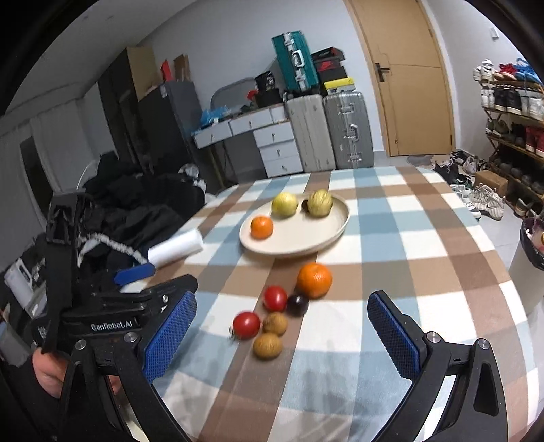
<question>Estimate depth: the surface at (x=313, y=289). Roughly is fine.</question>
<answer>0.2 m</answer>
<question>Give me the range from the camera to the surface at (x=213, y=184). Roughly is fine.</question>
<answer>2.2 m</answer>
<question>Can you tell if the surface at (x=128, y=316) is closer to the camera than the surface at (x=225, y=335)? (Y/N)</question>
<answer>Y</answer>
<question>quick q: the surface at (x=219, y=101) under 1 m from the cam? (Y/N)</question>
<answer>N</answer>
